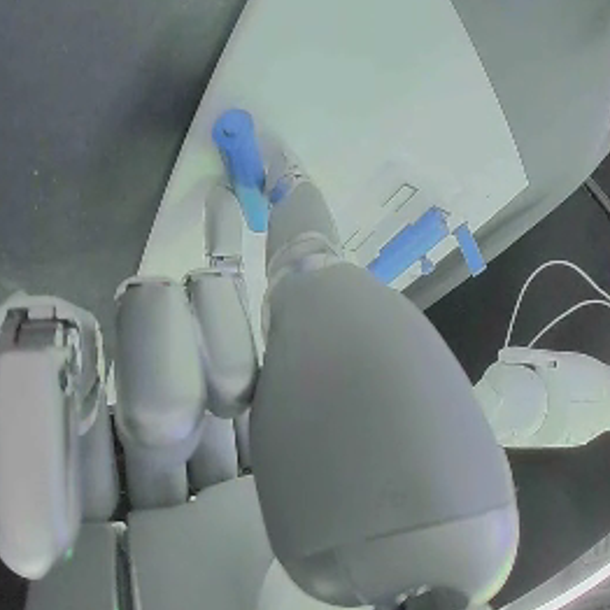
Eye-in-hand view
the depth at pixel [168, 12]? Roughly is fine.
Its depth is about 6 cm.
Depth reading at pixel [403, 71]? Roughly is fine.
It's about 11 cm away.
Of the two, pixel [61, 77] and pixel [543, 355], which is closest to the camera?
Pixel [61, 77], it seems.
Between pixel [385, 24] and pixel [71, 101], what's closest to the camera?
The closer one is pixel [71, 101].
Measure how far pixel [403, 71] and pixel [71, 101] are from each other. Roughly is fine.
12 cm
